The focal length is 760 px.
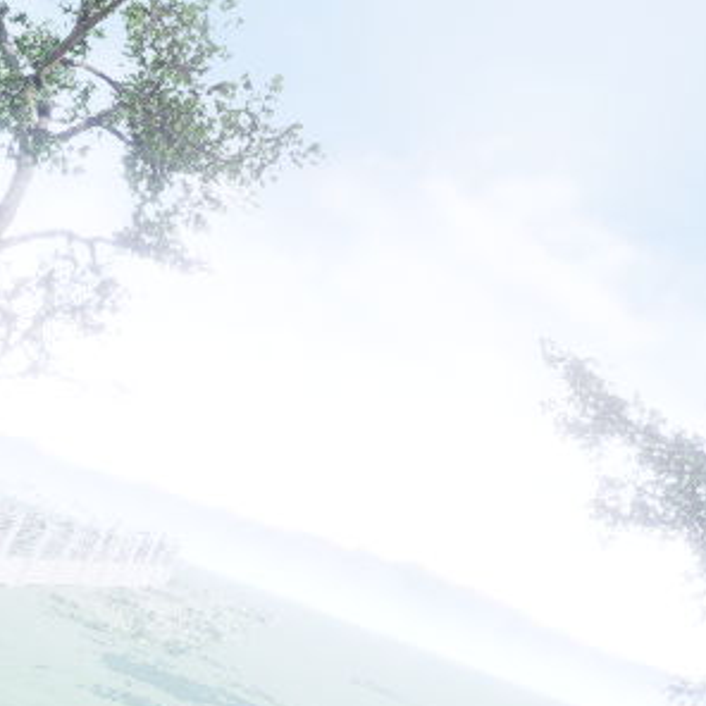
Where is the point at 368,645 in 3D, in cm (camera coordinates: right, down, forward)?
(239, 2282, 6902)

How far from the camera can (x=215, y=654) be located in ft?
120

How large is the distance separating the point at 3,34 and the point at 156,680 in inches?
1217

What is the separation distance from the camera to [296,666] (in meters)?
42.0

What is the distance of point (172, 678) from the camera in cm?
2779

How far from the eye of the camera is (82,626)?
32.0m

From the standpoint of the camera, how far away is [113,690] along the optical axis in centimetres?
2341

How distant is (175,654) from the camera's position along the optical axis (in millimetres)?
32812

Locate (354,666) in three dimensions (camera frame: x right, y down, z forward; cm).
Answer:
(92, 1776, 5040)

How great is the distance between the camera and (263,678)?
114 ft

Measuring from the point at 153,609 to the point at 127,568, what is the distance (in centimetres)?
618

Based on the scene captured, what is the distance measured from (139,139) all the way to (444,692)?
3897 centimetres

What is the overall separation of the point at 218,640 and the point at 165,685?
15512 millimetres

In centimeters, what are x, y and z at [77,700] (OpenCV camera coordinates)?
(-599, 767, 2130)

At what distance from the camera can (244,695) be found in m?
28.9

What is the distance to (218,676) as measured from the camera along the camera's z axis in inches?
1225
